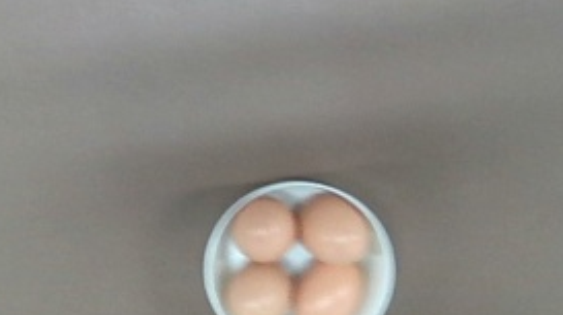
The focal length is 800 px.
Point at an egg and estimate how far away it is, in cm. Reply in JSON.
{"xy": [267, 223], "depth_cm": 51.0}
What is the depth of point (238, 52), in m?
0.550
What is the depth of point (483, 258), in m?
0.559
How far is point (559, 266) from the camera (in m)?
0.557
